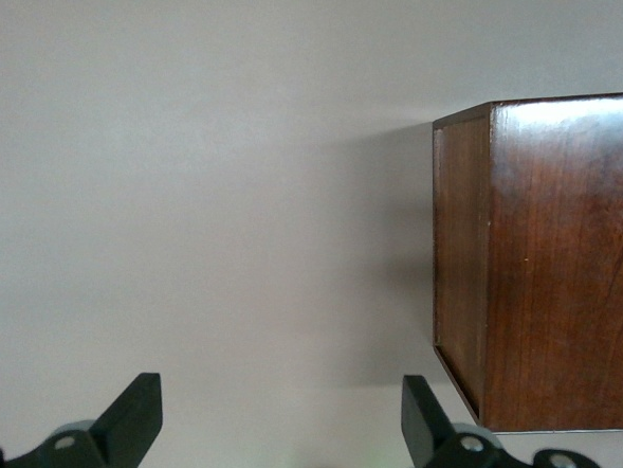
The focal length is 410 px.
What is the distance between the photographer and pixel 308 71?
0.580 m

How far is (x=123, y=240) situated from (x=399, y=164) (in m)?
0.436

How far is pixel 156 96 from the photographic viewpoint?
593 millimetres

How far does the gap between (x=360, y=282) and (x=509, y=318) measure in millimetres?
252

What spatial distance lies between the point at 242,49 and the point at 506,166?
0.391 m

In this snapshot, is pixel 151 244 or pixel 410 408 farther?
pixel 151 244

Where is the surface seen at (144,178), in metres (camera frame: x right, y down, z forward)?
(-0.252, -0.084, 0.615)

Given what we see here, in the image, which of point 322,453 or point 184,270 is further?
point 322,453

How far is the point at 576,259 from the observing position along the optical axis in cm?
39.8

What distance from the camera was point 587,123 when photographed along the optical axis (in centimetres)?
37.7

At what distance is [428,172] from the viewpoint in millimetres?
597

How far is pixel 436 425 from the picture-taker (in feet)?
0.378

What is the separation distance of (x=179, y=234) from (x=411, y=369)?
16.65 inches

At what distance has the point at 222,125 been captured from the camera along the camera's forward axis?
597 millimetres

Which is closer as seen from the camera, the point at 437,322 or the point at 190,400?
the point at 437,322

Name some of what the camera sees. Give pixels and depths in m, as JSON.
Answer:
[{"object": "box", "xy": [536, 258], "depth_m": 0.399}]

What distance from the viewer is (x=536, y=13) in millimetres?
555

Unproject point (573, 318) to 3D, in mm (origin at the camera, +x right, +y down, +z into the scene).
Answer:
(263, 84, 409)
